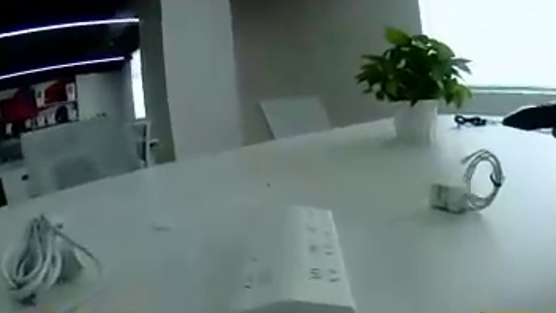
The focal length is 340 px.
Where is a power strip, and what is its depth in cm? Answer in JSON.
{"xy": [294, 272], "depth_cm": 25.9}
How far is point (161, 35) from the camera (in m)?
2.828
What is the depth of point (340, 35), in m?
3.142
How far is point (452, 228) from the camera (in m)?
0.382
